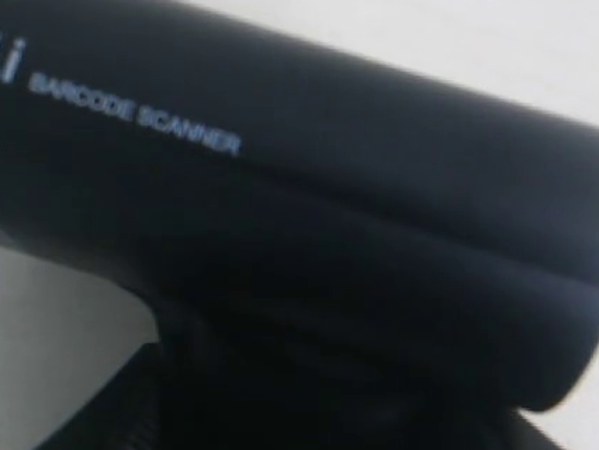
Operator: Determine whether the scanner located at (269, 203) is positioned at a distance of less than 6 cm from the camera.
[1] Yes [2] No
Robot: 2
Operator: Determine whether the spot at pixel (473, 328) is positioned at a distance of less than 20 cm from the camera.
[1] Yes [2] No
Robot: 1
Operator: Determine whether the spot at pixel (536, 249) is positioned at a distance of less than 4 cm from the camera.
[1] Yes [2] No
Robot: 2
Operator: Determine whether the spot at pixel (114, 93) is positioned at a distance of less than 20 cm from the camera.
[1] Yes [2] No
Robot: 1
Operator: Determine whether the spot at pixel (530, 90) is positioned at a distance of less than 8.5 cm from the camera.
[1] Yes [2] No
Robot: 2
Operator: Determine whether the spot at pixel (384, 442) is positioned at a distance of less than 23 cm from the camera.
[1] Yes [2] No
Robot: 1
